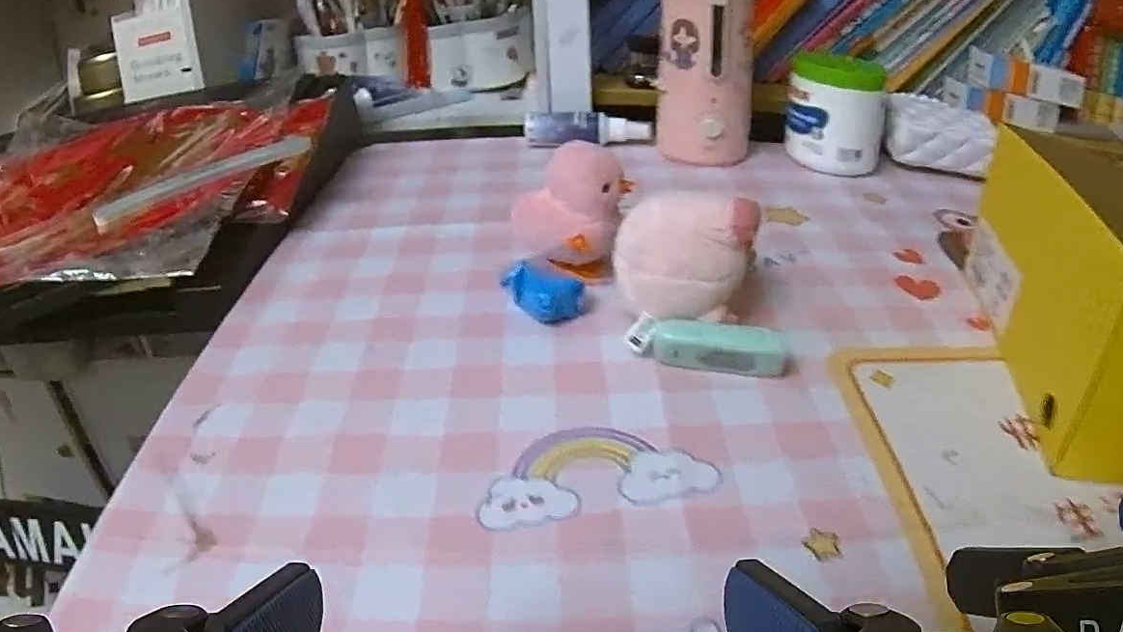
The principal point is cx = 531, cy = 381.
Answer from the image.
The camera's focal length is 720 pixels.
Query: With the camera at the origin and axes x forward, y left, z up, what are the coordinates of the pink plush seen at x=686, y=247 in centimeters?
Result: (35.8, -8.2, 7.7)
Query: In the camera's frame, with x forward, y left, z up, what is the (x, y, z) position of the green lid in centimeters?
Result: (57.4, -28.0, 30.3)
